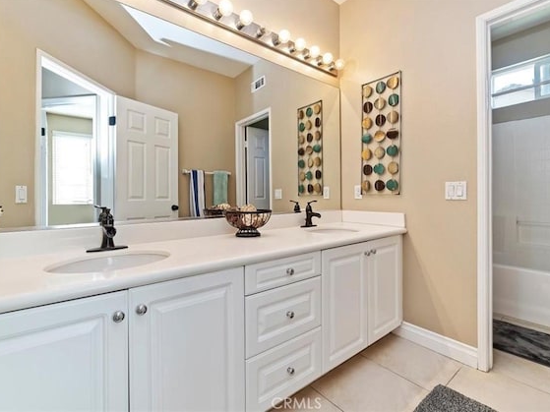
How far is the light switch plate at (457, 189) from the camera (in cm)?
169.3
